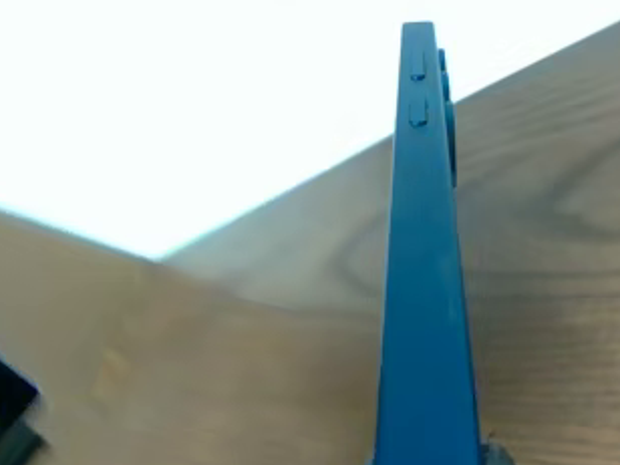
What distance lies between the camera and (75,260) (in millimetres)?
911

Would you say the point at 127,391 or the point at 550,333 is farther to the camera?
the point at 127,391

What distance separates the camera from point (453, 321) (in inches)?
3.36

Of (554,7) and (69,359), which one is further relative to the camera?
(69,359)

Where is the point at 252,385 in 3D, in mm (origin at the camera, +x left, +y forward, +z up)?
(44, 532, -123)

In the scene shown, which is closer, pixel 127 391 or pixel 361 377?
pixel 361 377

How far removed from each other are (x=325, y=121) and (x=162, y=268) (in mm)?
421

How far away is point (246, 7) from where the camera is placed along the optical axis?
412 millimetres

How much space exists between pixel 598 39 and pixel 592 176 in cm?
8.7

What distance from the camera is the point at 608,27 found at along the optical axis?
0.342m

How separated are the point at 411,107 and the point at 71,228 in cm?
82.8

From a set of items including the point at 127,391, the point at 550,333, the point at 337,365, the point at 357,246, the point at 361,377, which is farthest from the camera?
the point at 127,391

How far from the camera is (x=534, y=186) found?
343 mm

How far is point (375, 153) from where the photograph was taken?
0.509m

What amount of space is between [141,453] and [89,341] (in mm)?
269

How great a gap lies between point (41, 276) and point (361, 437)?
621 millimetres

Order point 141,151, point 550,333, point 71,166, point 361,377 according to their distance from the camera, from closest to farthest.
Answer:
point 550,333 < point 361,377 < point 141,151 < point 71,166

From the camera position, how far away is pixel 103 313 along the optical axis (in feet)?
3.011

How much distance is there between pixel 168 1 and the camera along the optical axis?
0.429 m

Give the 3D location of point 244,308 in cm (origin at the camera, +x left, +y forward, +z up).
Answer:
(5.6, 60.0, -6.9)

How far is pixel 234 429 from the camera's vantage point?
526mm

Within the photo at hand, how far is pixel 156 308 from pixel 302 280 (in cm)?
33.5

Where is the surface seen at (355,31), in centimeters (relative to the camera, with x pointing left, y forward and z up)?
(-2.9, 40.2, 12.1)
